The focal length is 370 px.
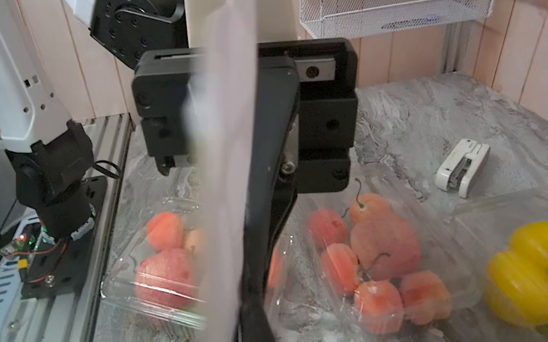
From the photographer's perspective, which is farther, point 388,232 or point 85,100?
point 85,100

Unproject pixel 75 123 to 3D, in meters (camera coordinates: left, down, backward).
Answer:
(0.250, -0.056, -0.436)

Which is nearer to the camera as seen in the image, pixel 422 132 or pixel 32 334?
pixel 32 334

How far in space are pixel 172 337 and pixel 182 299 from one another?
6.5 cm

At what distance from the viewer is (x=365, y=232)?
1.353 ft

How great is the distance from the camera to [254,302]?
0.10 m

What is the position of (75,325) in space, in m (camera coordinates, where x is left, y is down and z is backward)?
(0.215, 0.152, -0.403)

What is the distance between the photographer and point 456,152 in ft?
1.84

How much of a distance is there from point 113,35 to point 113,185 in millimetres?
368

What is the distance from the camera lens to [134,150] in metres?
0.65

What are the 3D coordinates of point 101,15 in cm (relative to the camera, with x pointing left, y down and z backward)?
(12.9, -10.8, -24.9)

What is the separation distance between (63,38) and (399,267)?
674 mm

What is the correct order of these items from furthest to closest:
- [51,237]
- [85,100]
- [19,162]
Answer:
[85,100] → [51,237] → [19,162]

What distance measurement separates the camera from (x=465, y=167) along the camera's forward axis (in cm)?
53.7

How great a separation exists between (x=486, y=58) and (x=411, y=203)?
46.3cm

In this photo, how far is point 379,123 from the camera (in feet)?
2.22

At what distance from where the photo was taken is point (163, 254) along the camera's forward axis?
15.15 inches

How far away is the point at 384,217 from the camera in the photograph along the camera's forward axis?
1.421ft

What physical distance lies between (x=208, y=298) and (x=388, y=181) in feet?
1.64

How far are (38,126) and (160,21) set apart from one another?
25.1 centimetres

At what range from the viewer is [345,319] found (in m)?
0.40

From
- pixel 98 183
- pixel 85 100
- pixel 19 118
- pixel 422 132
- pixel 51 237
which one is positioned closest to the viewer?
pixel 19 118

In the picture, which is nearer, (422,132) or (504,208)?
(504,208)
